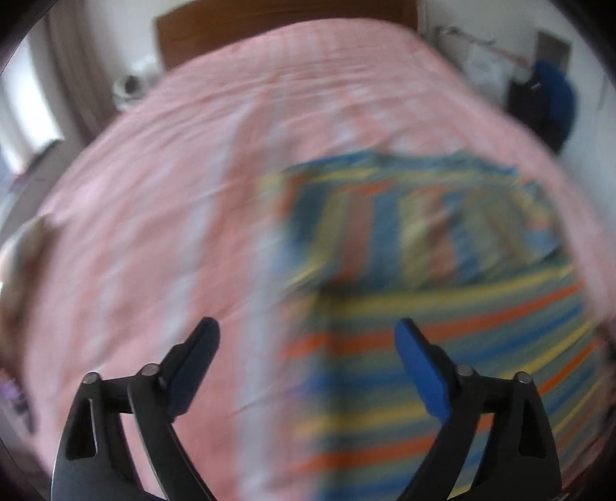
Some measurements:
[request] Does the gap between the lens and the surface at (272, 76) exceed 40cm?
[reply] Yes.
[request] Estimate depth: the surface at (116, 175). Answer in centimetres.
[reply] ~33.8cm.
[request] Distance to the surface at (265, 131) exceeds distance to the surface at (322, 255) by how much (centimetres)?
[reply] ~14.8cm.
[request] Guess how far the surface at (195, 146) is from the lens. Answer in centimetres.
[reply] ~34.0cm.
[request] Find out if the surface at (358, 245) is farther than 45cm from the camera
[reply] No.
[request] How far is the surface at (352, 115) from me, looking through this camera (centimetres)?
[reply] ~36.8cm.
